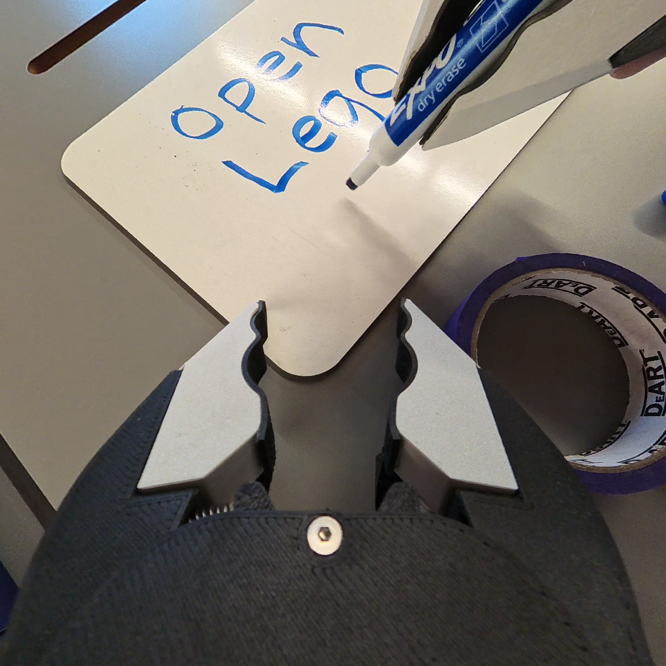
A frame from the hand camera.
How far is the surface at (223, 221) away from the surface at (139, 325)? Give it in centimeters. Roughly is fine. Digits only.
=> 7
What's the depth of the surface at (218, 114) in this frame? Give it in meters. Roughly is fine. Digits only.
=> 0.20
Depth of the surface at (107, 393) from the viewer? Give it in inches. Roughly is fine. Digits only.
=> 6
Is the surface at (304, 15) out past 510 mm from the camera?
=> No.
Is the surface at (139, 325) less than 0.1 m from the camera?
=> No.
